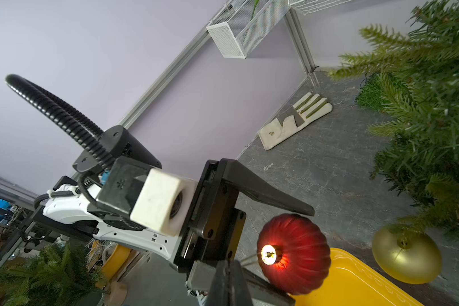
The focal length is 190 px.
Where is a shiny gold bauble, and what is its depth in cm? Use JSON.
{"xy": [408, 256], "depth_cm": 20.1}
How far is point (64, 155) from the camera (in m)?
0.576
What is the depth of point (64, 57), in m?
0.504
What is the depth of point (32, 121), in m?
0.521
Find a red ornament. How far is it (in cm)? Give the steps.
Pixel: (293, 250)
Endpoints: (258, 255), (330, 252)
Span in pixels = √((330 - 258)² + (255 - 252)²) = 72 px
True span ≈ 5.0 cm
Depth = focal length · true span / span in pixels = 190 · 5.0 / 72 = 13.2 cm
